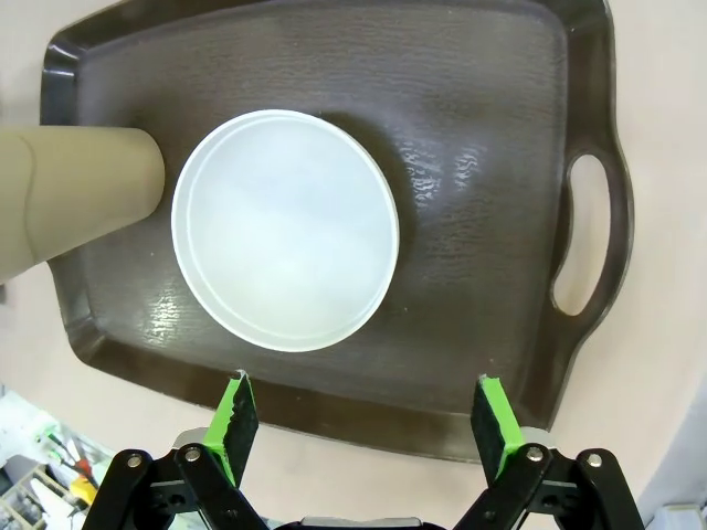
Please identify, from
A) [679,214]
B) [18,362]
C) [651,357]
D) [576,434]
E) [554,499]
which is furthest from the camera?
[18,362]

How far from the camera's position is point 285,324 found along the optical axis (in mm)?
213

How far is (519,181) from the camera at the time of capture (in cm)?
19.5

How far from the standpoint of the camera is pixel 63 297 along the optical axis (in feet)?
0.93

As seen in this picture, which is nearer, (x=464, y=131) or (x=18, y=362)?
(x=464, y=131)

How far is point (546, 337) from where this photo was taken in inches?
8.36

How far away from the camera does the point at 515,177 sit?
0.20 m

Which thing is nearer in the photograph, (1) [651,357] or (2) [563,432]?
(1) [651,357]

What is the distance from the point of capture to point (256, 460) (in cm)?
31.1

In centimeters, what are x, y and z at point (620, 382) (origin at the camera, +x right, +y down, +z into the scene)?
(17.3, 7.1, 21.5)

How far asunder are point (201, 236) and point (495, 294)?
0.537 feet

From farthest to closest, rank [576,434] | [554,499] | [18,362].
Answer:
[18,362] > [576,434] > [554,499]

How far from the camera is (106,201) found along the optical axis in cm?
19.3

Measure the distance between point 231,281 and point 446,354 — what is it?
0.13 m

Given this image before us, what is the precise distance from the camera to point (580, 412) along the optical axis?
22.8cm

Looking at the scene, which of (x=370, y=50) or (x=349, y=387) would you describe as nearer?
(x=370, y=50)

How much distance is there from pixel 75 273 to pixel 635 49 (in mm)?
438

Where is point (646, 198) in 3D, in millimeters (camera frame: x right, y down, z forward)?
(164, -43, 181)

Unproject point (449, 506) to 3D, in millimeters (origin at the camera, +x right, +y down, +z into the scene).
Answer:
(75, 186, 278)

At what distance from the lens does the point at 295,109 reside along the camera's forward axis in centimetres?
20.6

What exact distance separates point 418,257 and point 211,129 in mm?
147

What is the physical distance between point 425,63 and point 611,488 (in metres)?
0.20

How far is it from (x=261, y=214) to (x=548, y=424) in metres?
0.21
